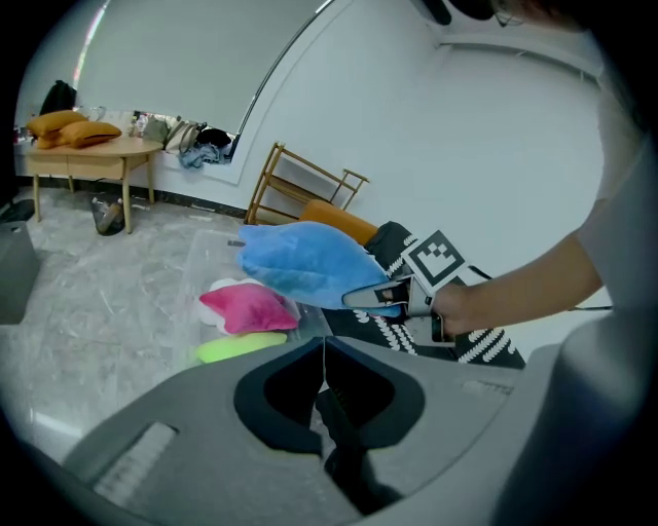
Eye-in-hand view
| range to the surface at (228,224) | 44.5 in |
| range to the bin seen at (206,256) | 22.8 in |
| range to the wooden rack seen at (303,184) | 52.1 in |
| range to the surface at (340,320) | 19.9 in |
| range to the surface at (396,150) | 46.1 in |
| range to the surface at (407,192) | 42.7 in |
